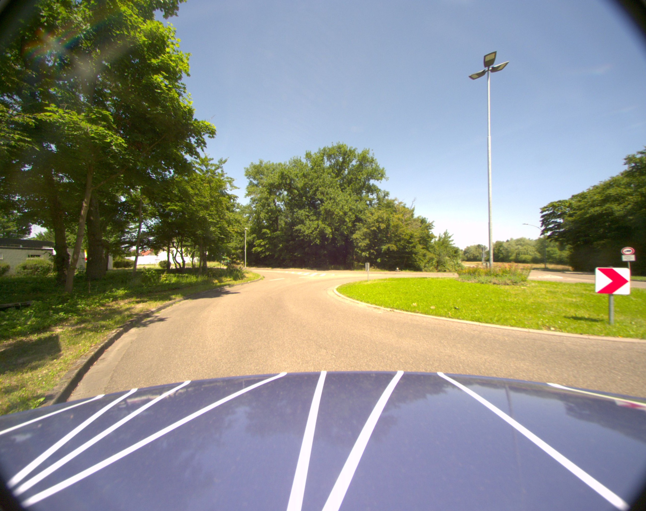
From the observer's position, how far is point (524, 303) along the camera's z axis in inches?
265

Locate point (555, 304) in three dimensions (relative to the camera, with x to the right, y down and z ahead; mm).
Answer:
(6766, 1364, 6644)

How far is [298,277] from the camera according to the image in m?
20.5

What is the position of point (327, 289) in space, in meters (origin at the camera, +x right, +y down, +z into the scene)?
(0.18, 1.66, 12.14)

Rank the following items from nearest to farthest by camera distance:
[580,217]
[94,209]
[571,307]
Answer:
1. [571,307]
2. [94,209]
3. [580,217]

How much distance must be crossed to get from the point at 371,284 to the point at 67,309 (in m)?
12.0

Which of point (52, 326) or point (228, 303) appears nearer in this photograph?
point (52, 326)

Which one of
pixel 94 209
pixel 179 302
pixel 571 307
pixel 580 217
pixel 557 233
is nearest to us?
pixel 571 307

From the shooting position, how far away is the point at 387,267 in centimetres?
2871

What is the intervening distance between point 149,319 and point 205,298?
366 cm

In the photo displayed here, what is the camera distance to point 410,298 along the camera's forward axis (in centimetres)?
812

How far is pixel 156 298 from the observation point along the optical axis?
371 inches

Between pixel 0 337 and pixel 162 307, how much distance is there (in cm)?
343

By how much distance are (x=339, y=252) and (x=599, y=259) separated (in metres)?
35.4

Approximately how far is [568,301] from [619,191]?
99.8ft

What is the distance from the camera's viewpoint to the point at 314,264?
113 feet

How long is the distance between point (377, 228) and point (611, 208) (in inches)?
944

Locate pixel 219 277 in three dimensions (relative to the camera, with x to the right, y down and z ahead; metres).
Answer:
(-7.27, 1.35, 15.77)

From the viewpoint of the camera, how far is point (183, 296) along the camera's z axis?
378 inches

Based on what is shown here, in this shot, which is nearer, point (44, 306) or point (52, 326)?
point (52, 326)

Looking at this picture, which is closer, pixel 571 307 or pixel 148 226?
pixel 571 307

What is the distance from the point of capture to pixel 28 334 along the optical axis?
182 inches

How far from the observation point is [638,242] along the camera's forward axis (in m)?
23.8
